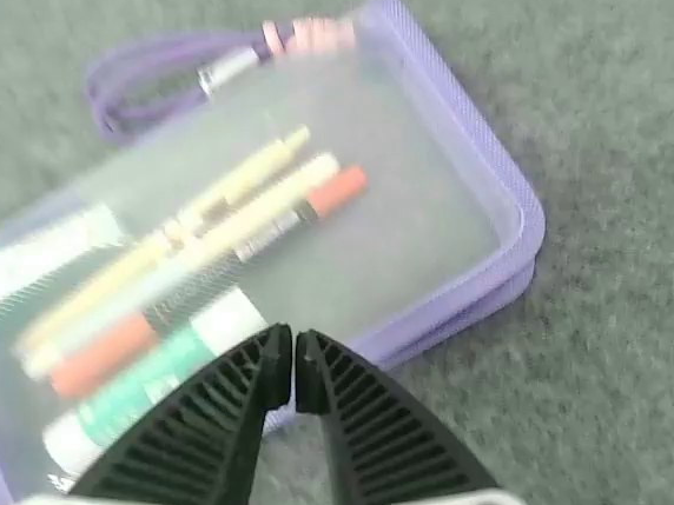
Estimate the camera's range to the point at <46, 158>. Measure in inches. Tell me briefly.

Its depth is about 9.4 in.

Along the viewing direction, how far away is the point at <250, 391> in inches? Tell me briefly.

Maybe 4.2 in.

Determine whether the point at <21, 5> is located at a distance greater than 17 in from the camera.

No.

Distance of the point at <8, 172> from camera < 5 in?

No.

What's the camera depth reading for the point at <411, 226> in inches? Tell me briefly.

Its depth is about 8.2 in.

Determine the distance from the point at <411, 226> to the point at <250, 391>. Measure in inches. Tell me briefly.

It comes to 4.7 in.

